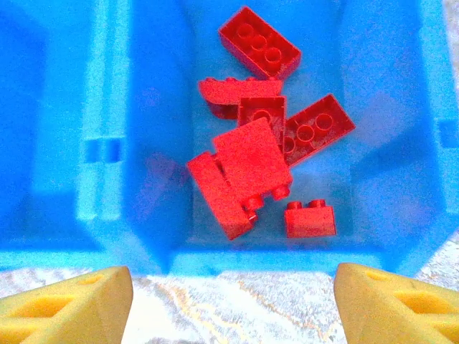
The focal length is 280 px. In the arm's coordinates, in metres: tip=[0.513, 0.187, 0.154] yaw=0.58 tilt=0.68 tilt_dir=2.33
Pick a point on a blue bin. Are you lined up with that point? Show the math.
Blue bin: at (105, 117)
Going straight down, the gripper lands at: (252, 259)
Offset right in the picture ≈ -0.061 m
Offset up in the picture ≈ 0.069 m
Picture right, in the arm's axes = (cos(yaw), sin(yaw)) = (cos(0.58), sin(0.58)) = (0.836, 0.548)
Picture up, in the arm's axes = (-sin(yaw), cos(yaw)) = (-0.548, 0.836)
Move = offset right × picture right + offset up × picture up = -0.061 × (0.836, 0.548) + 0.069 × (-0.548, 0.836) = (-0.089, 0.024) m
New position = tip + move = (0.513, 0.187) + (-0.089, 0.024) = (0.424, 0.211) m
Distance to move = √((-0.089)² + 0.024²) = 0.092 m
Lined up (within 0.02 m)? 0.092 ≥ 0.02, so no
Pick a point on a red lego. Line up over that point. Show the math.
Red lego: at (314, 220)
Going straight down, the gripper lands at: (252, 259)
Offset right in the picture ≈ 0.040 m
Offset up in the picture ≈ 0.023 m
Picture right, in the arm's axes = (cos(yaw), sin(yaw)) = (cos(0.58), sin(0.58)) = (0.836, 0.548)
Picture up, in the arm's axes = (-sin(yaw), cos(yaw)) = (-0.548, 0.836)
Move = offset right × picture right + offset up × picture up = 0.040 × (0.836, 0.548) + 0.023 × (-0.548, 0.836) = (0.021, 0.041) m
New position = tip + move = (0.513, 0.187) + (0.021, 0.041) = (0.534, 0.228) m
Distance to move = √(0.021² + 0.041²) = 0.046 m
Lined up before moving (within 0.02 m)? 0.046 ≥ 0.02, so no
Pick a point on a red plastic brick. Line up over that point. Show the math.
Red plastic brick: at (268, 55)
Going straight down, the gripper lands at: (252, 259)
Offset right in the picture ≈ 0.016 m
Offset up in the picture ≈ 0.154 m
Picture right, in the arm's axes = (cos(yaw), sin(yaw)) = (cos(0.58), sin(0.58)) = (0.836, 0.548)
Picture up, in the arm's axes = (-sin(yaw), cos(yaw)) = (-0.548, 0.836)
Move = offset right × picture right + offset up × picture up = 0.016 × (0.836, 0.548) + 0.154 × (-0.548, 0.836) = (-0.071, 0.138) m
New position = tip + move = (0.513, 0.187) + (-0.071, 0.138) = (0.442, 0.325) m
Distance to move = √((-0.071)² + 0.138²) = 0.155 m
Lined up before moving (within 0.02 m)? 0.155 ≥ 0.02, so no
